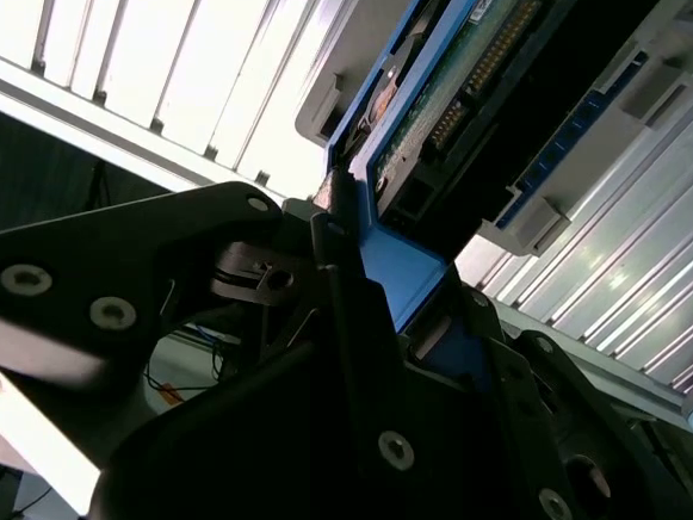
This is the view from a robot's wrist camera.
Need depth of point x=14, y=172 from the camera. 121.3 cm
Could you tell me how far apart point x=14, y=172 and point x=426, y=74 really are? 140.0 cm
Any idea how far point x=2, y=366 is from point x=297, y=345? 4.3 cm
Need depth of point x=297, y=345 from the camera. 8.4 cm
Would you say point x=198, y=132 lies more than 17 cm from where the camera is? yes
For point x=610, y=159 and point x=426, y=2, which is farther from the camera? point x=610, y=159
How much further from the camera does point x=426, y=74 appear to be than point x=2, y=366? 7.8 cm
